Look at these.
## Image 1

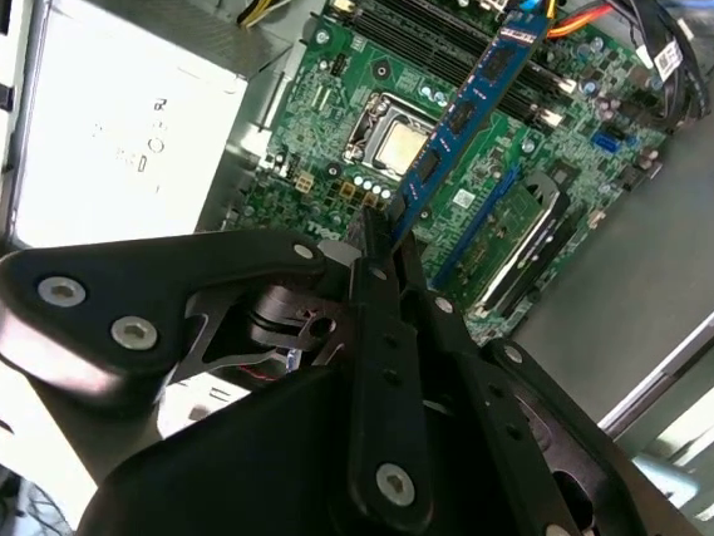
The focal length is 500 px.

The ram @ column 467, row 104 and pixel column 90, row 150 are 156 millimetres apart.
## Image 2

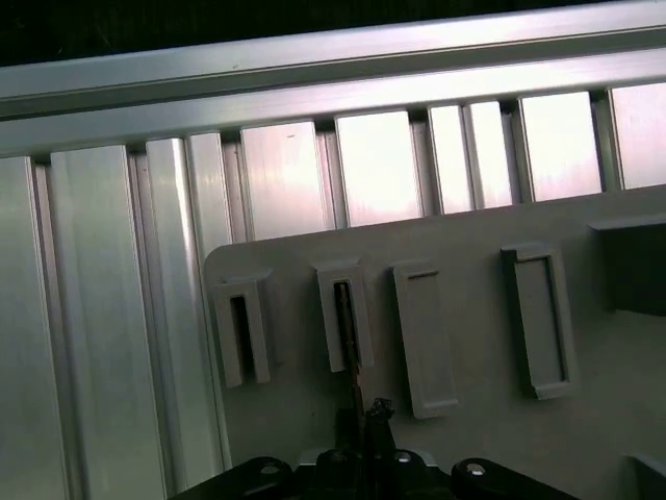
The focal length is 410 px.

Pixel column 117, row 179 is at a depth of 170 millimetres.
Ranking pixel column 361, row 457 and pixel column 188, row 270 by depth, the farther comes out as pixel column 188, row 270.
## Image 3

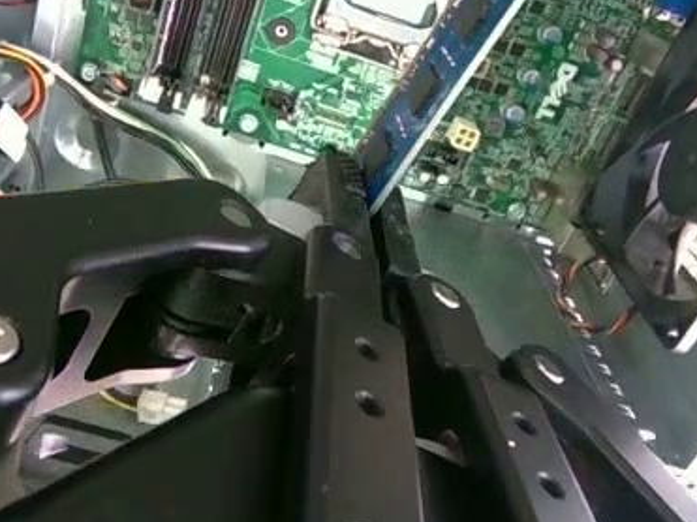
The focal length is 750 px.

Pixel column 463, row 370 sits 105 millimetres from the camera.
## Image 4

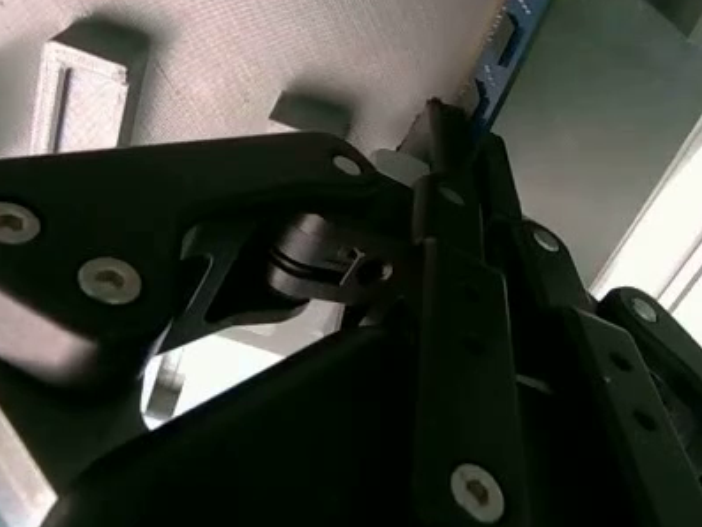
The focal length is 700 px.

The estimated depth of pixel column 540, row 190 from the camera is 164 millimetres.
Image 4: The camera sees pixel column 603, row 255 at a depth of 174 millimetres.
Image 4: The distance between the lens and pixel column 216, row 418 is 72 millimetres.
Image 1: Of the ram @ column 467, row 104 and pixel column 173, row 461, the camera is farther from the ram @ column 467, row 104.
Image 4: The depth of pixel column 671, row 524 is 69 millimetres.
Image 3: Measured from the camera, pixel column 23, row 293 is 83 millimetres away.
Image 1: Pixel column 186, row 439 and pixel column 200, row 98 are 164 millimetres apart.
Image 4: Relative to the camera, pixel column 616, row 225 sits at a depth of 168 millimetres.
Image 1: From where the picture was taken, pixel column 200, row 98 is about 197 millimetres away.
